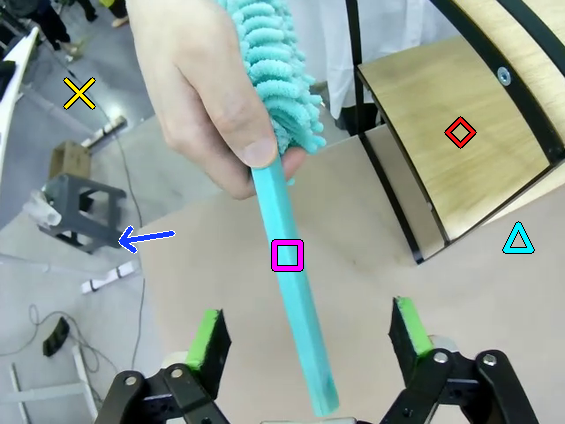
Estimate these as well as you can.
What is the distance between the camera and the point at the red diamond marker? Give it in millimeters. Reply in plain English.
Along the camera's viewing axis, the point at the red diamond marker is 262 mm out.

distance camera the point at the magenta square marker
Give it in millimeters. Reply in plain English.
Seen from the camera, the point at the magenta square marker lies at a depth of 134 mm.

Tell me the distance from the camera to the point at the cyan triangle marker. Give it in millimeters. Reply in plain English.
The point at the cyan triangle marker has a depth from the camera of 366 mm.

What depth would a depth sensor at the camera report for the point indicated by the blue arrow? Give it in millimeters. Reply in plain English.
The z-distance from the camera to the point indicated by the blue arrow is 1575 mm.

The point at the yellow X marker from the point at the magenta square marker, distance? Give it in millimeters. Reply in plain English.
The segment joining the point at the yellow X marker and the point at the magenta square marker has a length of 2814 mm.

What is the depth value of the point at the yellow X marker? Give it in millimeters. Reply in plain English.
From the lens, the point at the yellow X marker is about 2118 mm away.

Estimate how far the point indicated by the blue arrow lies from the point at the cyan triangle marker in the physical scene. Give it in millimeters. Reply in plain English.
Straight-line distance, the point at the cyan triangle marker to the point indicated by the blue arrow: 1718 mm.

